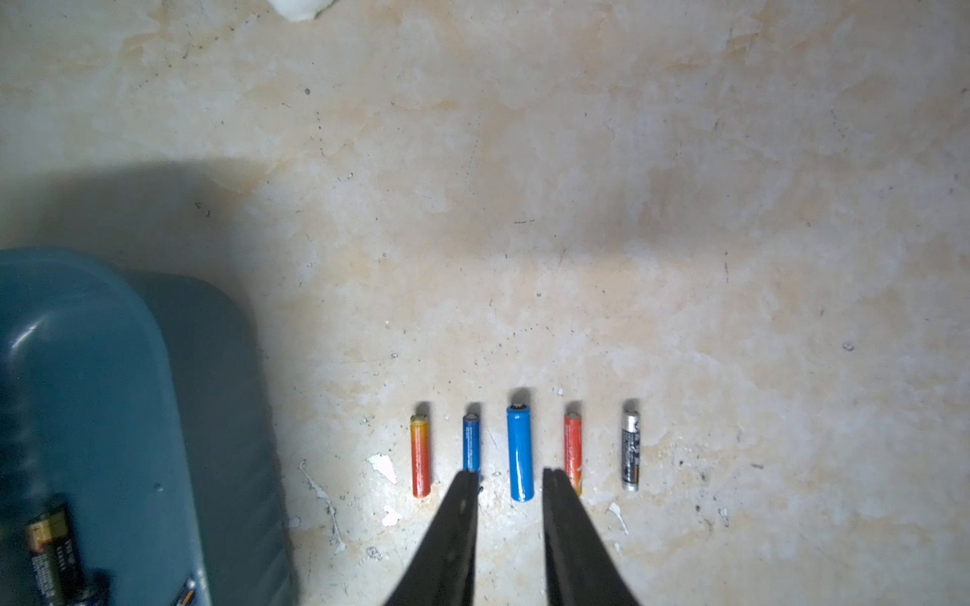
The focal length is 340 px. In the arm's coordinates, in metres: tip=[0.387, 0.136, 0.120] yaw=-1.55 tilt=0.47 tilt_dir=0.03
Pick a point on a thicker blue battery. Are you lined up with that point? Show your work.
Thicker blue battery: pixel (520, 432)
Spot straight below the gripper: (496, 390)
Error right in the image ≈ 0.015 m
Error up in the image ≈ -0.019 m
Image right, in the arm's axes = (cos(yaw), sin(yaw)) = (cos(-1.55), sin(-1.55)) = (0.021, -1.000)
Image up, in the arm's axes = (-sin(yaw), cos(yaw)) = (1.000, 0.021)
Move = error right × image right + error up × image up = 0.015 × (0.021, -1.000) + (-0.019) × (1.000, 0.021) = (-0.019, -0.015) m
Target = tip + move = (0.387, 0.136) + (-0.019, -0.015) = (0.368, 0.121) m
Distance to move = √((-0.019)² + (-0.015)²) = 0.024 m
Lined up (within 0.02 m)? 0.024 ≥ 0.02, so no
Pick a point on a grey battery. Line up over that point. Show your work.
Grey battery: pixel (631, 417)
Spot straight below the gripper: (496, 390)
Error right in the image ≈ 0.079 m
Error up in the image ≈ -0.013 m
Image right, in the arm's axes = (cos(yaw), sin(yaw)) = (cos(-1.55), sin(-1.55)) = (0.021, -1.000)
Image up, in the arm's axes = (-sin(yaw), cos(yaw)) = (1.000, 0.021)
Move = error right × image right + error up × image up = 0.079 × (0.021, -1.000) + (-0.013) × (1.000, 0.021) = (-0.011, -0.079) m
Target = tip + move = (0.387, 0.136) + (-0.011, -0.079) = (0.376, 0.057) m
Distance to move = √((-0.011)² + (-0.079)²) = 0.080 m
Lined up before the move (within 0.02 m)? 0.080 ≥ 0.02, so no
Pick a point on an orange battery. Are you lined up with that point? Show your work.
Orange battery: pixel (419, 421)
Spot straight below the gripper: (496, 390)
Error right in the image ≈ -0.043 m
Error up in the image ≈ -0.015 m
Image right, in the arm's axes = (cos(yaw), sin(yaw)) = (cos(-1.55), sin(-1.55)) = (0.021, -1.000)
Image up, in the arm's axes = (-sin(yaw), cos(yaw)) = (1.000, 0.021)
Move = error right × image right + error up × image up = -0.043 × (0.021, -1.000) + (-0.015) × (1.000, 0.021) = (-0.016, 0.043) m
Target = tip + move = (0.387, 0.136) + (-0.016, 0.043) = (0.371, 0.179) m
Distance to move = √((-0.016)² + 0.043²) = 0.046 m
Lined up (within 0.02 m)? 0.046 ≥ 0.02, so no
